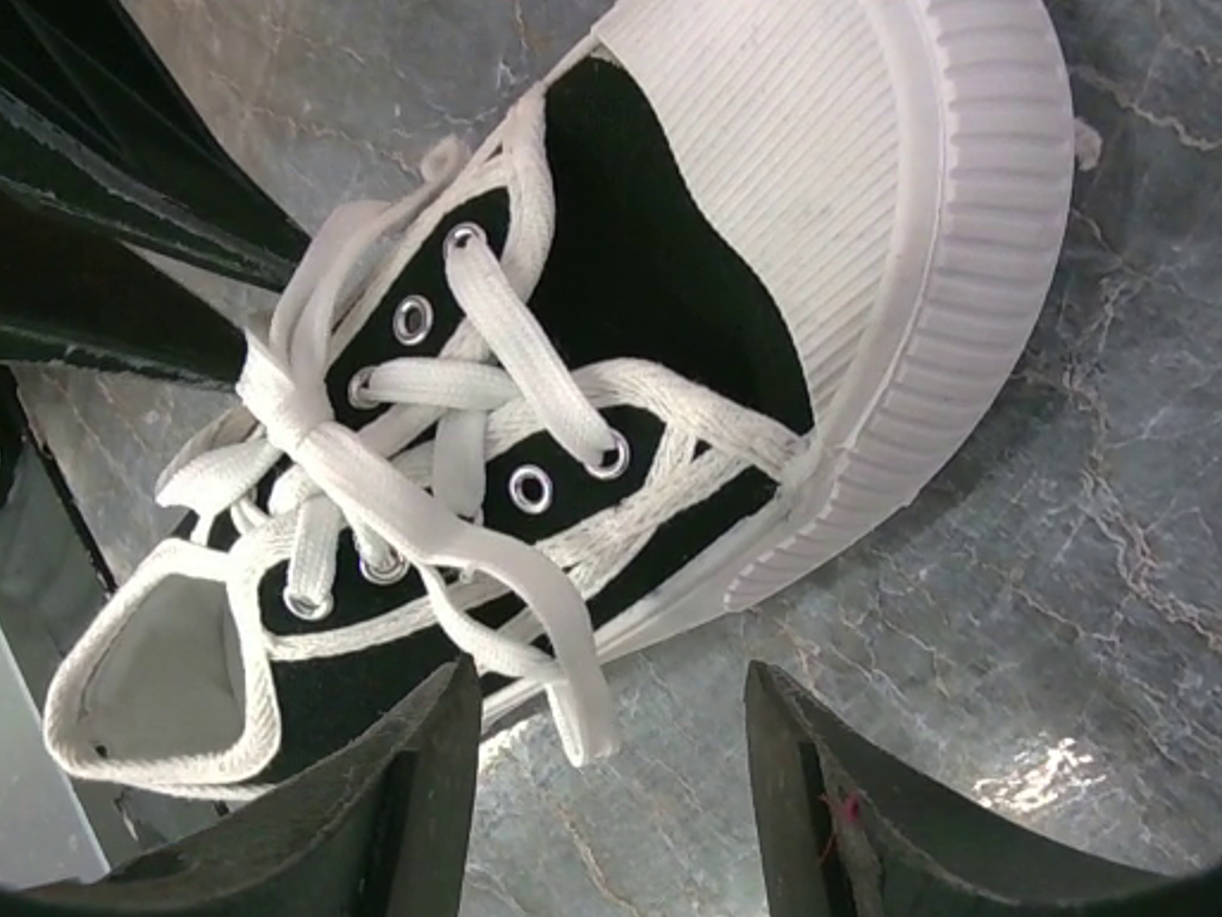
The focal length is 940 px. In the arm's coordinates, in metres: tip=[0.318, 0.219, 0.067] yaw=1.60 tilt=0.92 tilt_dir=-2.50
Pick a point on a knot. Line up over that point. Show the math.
Knot: at (291, 410)
Spot straight below the gripper: (777, 621)
Error right in the picture: about -0.052 m
Error up in the picture: about 0.044 m
Picture right, in the arm's axes = (cos(yaw), sin(yaw)) = (cos(1.60), sin(1.60)) = (-0.029, 1.000)
Picture up, in the arm's axes = (-sin(yaw), cos(yaw)) = (-1.000, -0.029)
Move = error right * picture right + error up * picture up = -0.052 * (-0.029, 1.000) + 0.044 * (-1.000, -0.029) = (-0.042, -0.053) m
Target = tip + move = (0.318, 0.219) + (-0.042, -0.053) = (0.276, 0.166) m
Distance to move = sqrt((-0.042)^2 + (-0.053)^2) = 0.068 m
Lined up to begin with (within 0.02 m)? 0.068 >= 0.02, so no
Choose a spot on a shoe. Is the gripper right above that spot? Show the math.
Shoe: at (658, 346)
Spot straight below the gripper: (777, 621)
Error right in the picture: about 0.001 m
Error up in the picture: about 0.053 m
Picture right, in the arm's axes = (cos(yaw), sin(yaw)) = (cos(1.60), sin(1.60)) = (-0.029, 1.000)
Picture up, in the arm's axes = (-sin(yaw), cos(yaw)) = (-1.000, -0.029)
Move = error right * picture right + error up * picture up = 0.001 * (-0.029, 1.000) + 0.053 * (-1.000, -0.029) = (-0.053, -0.001) m
Target = tip + move = (0.318, 0.219) + (-0.053, -0.001) = (0.265, 0.218) m
Distance to move = sqrt((-0.053)^2 + (-0.001)^2) = 0.053 m
Lined up (within 0.02 m)? 0.053 >= 0.02, so no
